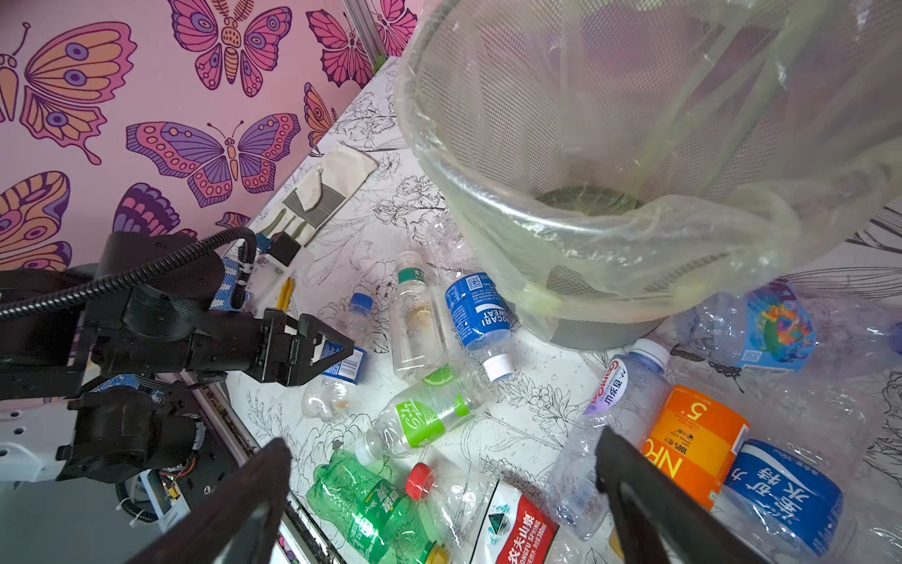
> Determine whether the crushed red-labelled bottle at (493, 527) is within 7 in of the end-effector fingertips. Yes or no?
no
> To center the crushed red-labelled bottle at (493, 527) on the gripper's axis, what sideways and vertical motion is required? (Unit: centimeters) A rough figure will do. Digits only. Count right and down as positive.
[5, 25]
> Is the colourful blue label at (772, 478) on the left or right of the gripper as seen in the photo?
right
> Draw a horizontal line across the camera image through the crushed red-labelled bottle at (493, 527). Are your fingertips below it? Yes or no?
no
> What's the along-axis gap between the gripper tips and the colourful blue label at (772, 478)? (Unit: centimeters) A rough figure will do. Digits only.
9
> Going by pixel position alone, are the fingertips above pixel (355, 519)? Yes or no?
yes
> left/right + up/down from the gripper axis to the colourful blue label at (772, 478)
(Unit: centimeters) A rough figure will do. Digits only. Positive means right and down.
[25, 15]
